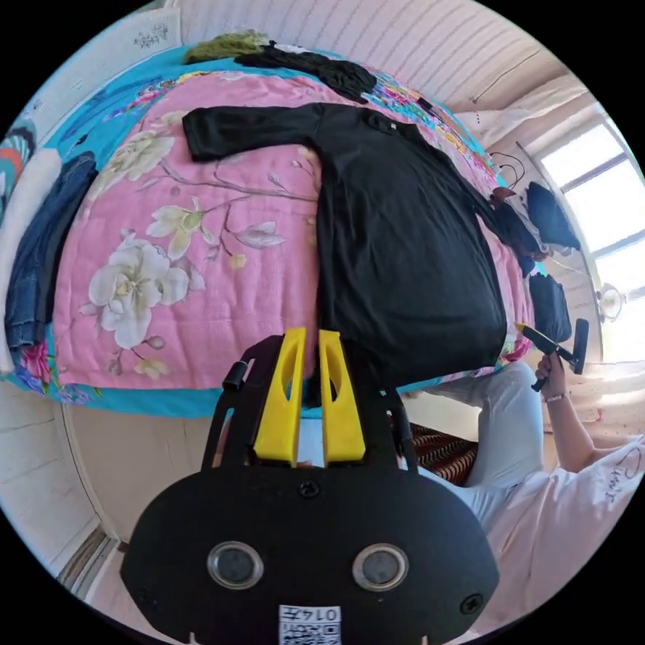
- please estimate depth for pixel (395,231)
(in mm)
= 294
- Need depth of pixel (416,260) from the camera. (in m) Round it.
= 0.30
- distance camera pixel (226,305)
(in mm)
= 197
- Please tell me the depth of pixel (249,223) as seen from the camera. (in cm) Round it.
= 21
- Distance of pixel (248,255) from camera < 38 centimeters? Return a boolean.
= true
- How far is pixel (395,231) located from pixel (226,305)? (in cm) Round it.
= 27
